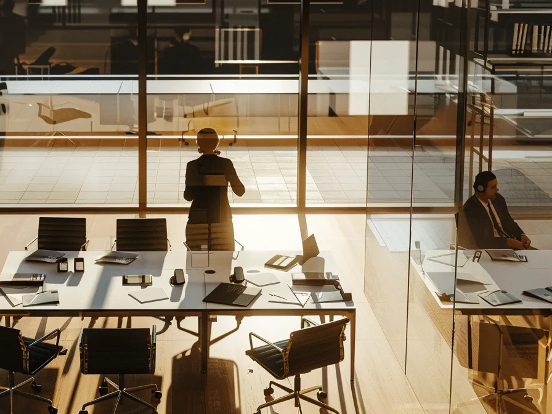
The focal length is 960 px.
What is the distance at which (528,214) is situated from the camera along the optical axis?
167 inches

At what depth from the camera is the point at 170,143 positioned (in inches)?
427

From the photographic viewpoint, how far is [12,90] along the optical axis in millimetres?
10488

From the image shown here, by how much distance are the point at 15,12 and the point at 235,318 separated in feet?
15.6

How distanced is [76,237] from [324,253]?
201 cm

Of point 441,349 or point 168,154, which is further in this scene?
point 168,154

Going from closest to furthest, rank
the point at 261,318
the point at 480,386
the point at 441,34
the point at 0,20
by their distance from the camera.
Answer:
1. the point at 480,386
2. the point at 441,34
3. the point at 261,318
4. the point at 0,20

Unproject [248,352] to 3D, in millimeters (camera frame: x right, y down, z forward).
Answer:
(-176, 929, 6116)

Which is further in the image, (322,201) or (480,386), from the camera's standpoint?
(322,201)

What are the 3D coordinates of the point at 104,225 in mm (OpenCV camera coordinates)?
(-1884, 200, 10402)

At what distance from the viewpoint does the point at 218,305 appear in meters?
6.40

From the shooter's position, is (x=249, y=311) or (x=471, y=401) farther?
(x=249, y=311)

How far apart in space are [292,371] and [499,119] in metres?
2.14

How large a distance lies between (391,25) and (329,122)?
2688 millimetres

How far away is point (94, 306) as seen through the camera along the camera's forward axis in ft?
20.7

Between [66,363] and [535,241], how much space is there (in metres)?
3.73

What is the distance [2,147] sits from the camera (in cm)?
1067

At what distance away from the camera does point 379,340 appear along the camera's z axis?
24.2 feet

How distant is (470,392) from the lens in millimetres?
4842

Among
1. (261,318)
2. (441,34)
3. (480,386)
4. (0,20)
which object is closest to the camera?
(480,386)

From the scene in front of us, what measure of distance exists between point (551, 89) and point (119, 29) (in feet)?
23.5

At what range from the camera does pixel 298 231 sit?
10387 millimetres

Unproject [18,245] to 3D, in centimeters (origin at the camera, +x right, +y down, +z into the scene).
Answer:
(-260, 39, 948)
